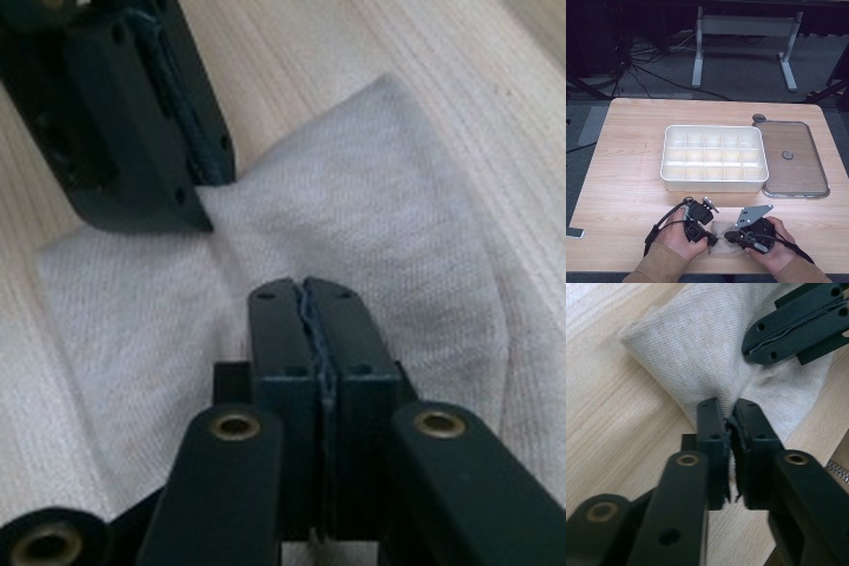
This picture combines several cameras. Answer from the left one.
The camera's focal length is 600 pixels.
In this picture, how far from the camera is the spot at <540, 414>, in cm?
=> Approx. 11.6 cm.
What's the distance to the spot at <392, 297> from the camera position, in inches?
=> Approx. 4.3 in.
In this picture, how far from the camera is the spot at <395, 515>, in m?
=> Approx. 0.067 m.
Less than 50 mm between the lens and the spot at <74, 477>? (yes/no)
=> No.
